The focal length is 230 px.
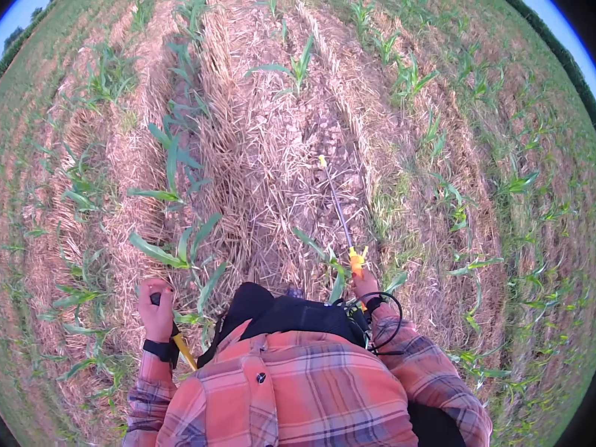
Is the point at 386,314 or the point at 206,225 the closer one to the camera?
the point at 386,314

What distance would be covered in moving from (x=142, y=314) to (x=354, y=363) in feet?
1.139

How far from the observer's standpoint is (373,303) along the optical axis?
1.694 ft

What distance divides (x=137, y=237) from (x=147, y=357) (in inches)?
25.61

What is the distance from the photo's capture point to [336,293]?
0.834 metres

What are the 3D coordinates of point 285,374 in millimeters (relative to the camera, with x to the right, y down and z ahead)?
(-11, 161, 206)

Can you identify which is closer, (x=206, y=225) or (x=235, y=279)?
(x=206, y=225)

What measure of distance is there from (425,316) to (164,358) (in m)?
1.377

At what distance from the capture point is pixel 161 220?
1.144 m

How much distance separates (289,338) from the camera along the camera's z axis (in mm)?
305

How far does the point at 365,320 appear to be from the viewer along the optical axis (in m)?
0.513

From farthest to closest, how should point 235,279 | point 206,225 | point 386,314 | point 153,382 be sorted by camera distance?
point 235,279, point 206,225, point 386,314, point 153,382

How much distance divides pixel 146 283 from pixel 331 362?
323 mm

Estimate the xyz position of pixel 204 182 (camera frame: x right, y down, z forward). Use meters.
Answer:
(-0.503, -0.226, 1.161)

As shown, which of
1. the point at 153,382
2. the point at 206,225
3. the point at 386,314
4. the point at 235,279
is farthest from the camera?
the point at 235,279

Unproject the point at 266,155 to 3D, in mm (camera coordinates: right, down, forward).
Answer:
(-179, -400, 1292)

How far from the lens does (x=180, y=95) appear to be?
131.3 cm

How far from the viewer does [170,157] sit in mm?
862

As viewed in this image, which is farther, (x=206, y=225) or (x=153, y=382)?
(x=206, y=225)

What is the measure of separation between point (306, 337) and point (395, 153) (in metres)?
1.320

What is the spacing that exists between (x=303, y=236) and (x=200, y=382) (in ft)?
2.740

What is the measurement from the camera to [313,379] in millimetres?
198

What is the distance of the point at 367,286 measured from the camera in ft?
1.870
